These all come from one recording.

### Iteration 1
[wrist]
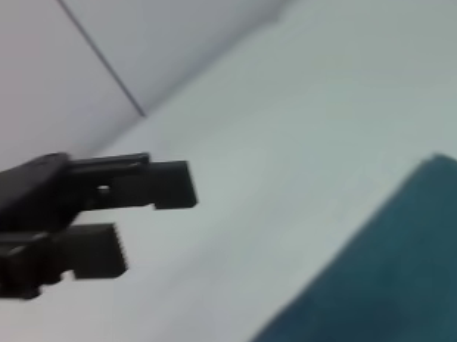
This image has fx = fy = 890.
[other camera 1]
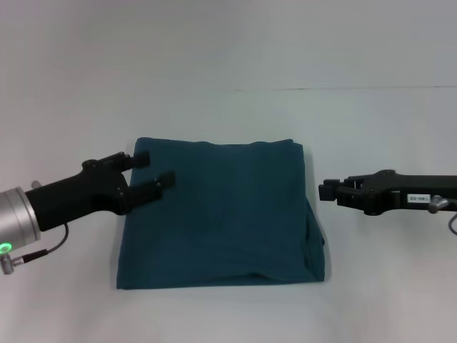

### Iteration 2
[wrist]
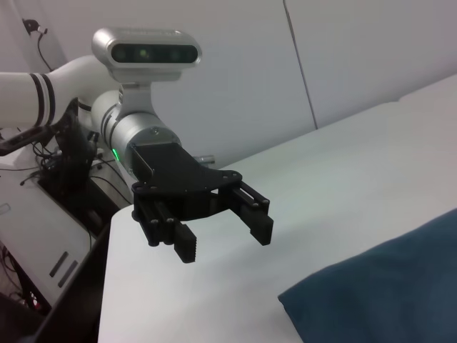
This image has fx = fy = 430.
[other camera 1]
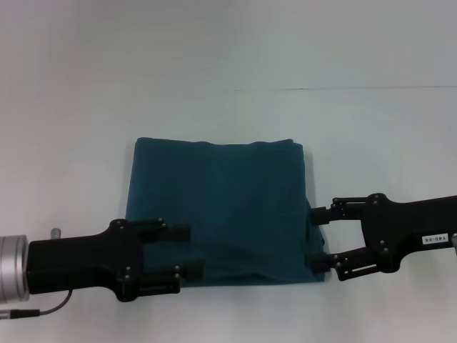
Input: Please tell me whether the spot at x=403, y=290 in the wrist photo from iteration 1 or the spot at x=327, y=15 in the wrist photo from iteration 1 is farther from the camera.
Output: The spot at x=327, y=15 in the wrist photo from iteration 1.
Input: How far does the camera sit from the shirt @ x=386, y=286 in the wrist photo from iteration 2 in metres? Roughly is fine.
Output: About 0.41 m.
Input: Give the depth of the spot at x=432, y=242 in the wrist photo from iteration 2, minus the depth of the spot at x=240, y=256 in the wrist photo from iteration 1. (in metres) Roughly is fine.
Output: -0.11 m.
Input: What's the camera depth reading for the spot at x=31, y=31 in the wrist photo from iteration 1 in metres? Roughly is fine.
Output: About 0.82 m.
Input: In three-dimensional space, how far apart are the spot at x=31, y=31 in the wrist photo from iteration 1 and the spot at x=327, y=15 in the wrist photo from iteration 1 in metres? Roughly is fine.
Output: About 0.26 m.
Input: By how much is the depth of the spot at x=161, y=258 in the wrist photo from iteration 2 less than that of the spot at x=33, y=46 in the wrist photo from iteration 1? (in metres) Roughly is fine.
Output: 0.21 m.
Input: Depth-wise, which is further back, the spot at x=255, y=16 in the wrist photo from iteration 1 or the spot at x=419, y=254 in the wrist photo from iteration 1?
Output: The spot at x=255, y=16 in the wrist photo from iteration 1.
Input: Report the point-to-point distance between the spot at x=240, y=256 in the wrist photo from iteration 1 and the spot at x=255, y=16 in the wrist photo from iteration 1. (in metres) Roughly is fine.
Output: About 0.41 m.
